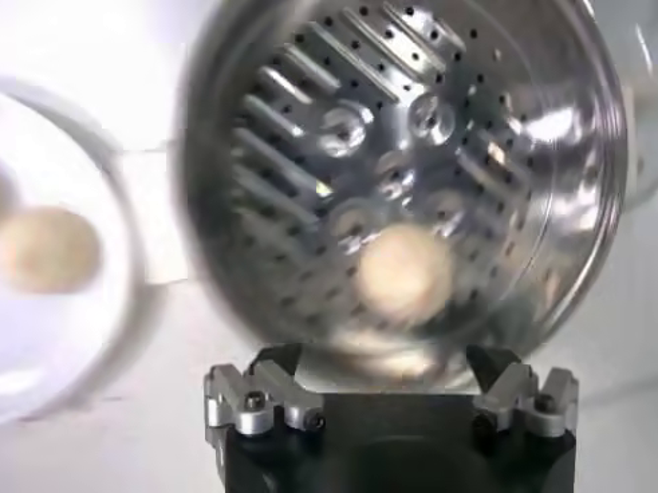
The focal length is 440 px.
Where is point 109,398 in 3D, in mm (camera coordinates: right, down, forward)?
(-232, 162, 483)

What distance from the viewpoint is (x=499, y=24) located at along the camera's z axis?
0.351 meters

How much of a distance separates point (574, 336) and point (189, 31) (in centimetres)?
59.5

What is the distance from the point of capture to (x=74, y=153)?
442 millimetres

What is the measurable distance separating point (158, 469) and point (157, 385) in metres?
0.101

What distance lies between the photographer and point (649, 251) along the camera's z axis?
568mm

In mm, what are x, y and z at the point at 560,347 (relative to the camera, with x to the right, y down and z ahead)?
(314, 137, 568)

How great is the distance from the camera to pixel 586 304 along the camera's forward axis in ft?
1.858

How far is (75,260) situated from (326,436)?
413 mm

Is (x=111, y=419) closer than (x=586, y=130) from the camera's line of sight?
No

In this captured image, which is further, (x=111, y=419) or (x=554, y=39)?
(x=111, y=419)

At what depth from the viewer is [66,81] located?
1.462 ft

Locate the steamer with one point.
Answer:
(560, 202)

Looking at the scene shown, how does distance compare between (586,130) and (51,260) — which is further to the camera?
(51,260)

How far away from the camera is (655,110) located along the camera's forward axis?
1.769 ft

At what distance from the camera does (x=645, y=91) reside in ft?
1.751

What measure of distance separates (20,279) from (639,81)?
29.57 inches

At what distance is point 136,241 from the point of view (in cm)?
46.5
